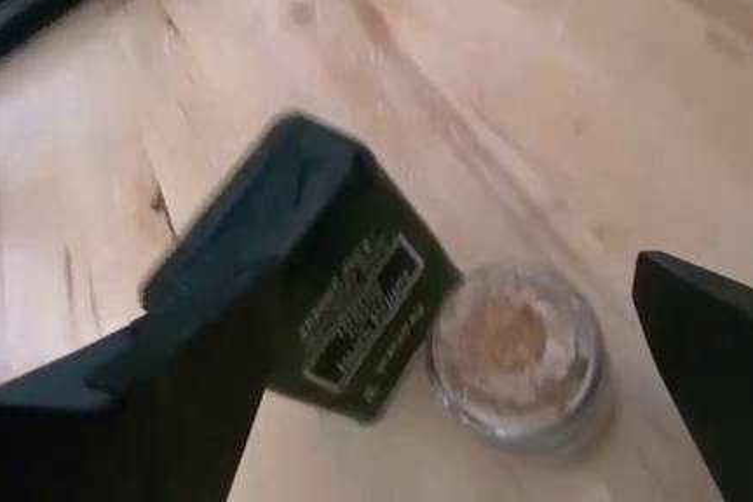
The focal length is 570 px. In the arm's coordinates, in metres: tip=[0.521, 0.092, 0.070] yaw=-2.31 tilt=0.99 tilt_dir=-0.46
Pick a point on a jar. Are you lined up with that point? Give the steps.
Jar: at (516, 363)
Spot straight below the gripper: (489, 313)
Error right in the image ≈ 0.004 m
Error up in the image ≈ -0.011 m
Image right, in the arm's axes = (cos(yaw), sin(yaw)) = (cos(-2.31), sin(-2.31)) = (-0.674, -0.739)
Image up, in the arm's axes = (-sin(yaw), cos(yaw)) = (0.739, -0.674)
Move = error right × image right + error up × image up = 0.004 × (-0.674, -0.739) + (-0.011) × (0.739, -0.674) = (-0.011, 0.004) m
Target = tip + move = (0.521, 0.092) + (-0.011, 0.004) = (0.510, 0.096) m
Length of the move = √((-0.011)² + 0.004²) = 0.012 m
Lined up (within 0.02 m)? 0.012 < 0.02, so yes
